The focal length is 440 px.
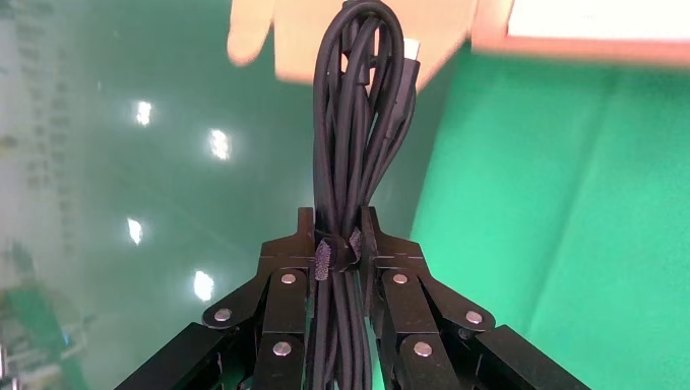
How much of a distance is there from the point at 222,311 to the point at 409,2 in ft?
0.96

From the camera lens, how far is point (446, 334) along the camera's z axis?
110 mm

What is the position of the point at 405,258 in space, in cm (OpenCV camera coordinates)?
(1.8, 1.9, 13.6)

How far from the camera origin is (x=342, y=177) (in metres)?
0.15

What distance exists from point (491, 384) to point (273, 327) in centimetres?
5.0

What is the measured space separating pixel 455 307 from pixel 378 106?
0.245ft

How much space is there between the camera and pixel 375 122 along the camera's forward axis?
0.16 m

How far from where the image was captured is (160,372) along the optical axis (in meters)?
0.09

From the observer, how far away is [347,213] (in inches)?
6.19

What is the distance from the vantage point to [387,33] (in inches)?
5.96

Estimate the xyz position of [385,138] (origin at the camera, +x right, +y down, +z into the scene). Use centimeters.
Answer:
(1.4, -2.0, 15.7)

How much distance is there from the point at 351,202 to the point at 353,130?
25mm

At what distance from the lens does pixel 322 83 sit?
148 mm

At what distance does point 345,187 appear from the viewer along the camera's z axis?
0.15m

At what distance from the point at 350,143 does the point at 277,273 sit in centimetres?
5.5

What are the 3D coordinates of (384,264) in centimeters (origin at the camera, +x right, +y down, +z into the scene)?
(1.1, 2.1, 13.1)

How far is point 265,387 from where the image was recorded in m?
0.08
